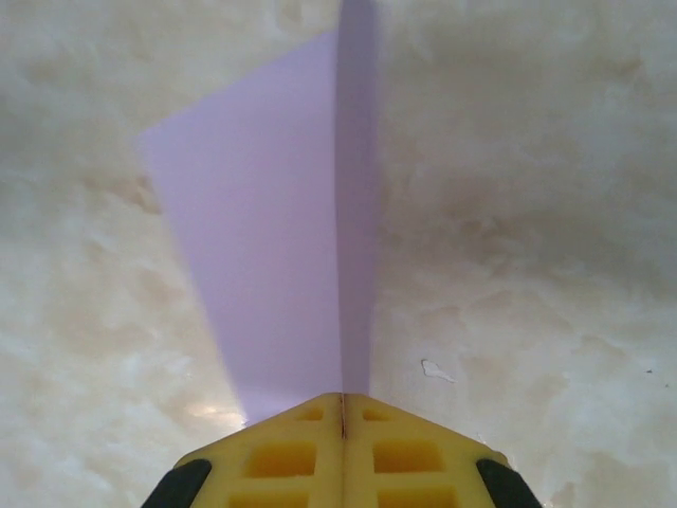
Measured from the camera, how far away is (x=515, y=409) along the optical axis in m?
0.184

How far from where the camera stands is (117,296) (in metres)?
0.227

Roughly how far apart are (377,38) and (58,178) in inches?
7.57

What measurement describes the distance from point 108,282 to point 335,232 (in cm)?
13.1

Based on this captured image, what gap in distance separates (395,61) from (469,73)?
3.5cm

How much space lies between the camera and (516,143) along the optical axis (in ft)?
0.603

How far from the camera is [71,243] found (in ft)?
0.767

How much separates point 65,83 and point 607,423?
32.6 cm

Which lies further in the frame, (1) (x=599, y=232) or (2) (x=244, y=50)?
(2) (x=244, y=50)

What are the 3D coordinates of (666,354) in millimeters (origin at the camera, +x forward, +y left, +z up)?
(171, -136, -40)

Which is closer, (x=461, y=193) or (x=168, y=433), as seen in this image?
(x=461, y=193)

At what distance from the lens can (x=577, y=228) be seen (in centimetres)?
17.9

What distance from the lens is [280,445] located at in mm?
71

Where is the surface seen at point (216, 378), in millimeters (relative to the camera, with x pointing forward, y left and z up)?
(214, 63, -62)

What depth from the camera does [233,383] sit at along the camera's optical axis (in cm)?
21.2

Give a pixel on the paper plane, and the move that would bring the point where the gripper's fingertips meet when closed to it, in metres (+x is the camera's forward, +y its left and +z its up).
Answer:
(276,234), offset (0.115, 0.032, 0.047)

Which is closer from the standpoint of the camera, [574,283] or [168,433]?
[574,283]

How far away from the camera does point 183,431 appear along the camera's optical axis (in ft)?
0.716
